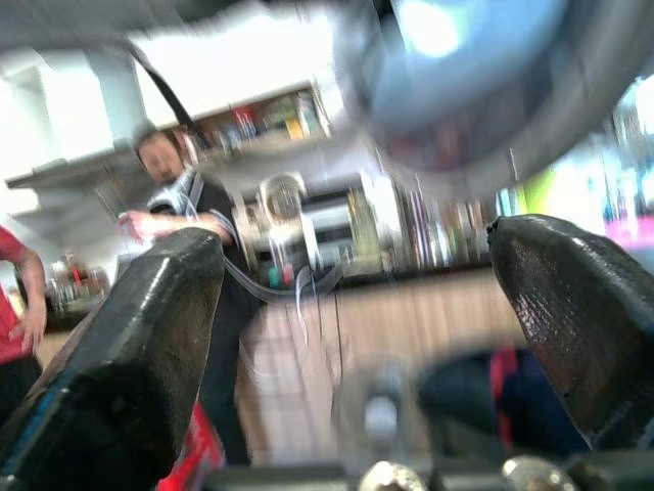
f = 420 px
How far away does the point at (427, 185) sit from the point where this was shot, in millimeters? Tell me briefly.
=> In camera coordinates, the point at (427, 185) has a depth of 479 millimeters.
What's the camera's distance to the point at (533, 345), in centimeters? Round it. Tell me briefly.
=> The point at (533, 345) appears at a camera distance of 9 centimeters.
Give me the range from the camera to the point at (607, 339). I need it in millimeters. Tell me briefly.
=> The point at (607, 339) sits 65 millimeters from the camera.
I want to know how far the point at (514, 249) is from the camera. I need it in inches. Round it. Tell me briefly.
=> The point at (514, 249) sits 4 inches from the camera.
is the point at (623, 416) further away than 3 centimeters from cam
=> Yes.
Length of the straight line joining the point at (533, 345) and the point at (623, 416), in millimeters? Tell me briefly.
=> The distance of the point at (533, 345) from the point at (623, 416) is about 24 millimeters.
